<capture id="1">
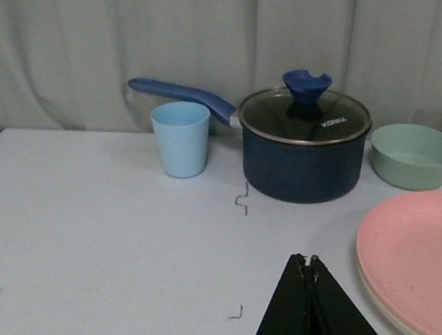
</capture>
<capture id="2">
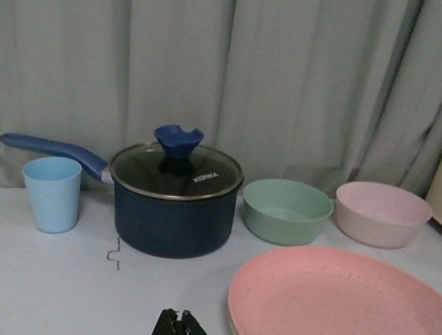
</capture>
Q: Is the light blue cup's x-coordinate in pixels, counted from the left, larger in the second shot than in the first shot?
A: no
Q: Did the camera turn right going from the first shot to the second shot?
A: yes
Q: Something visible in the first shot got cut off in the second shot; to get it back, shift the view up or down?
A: down
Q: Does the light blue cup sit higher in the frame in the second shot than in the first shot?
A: no
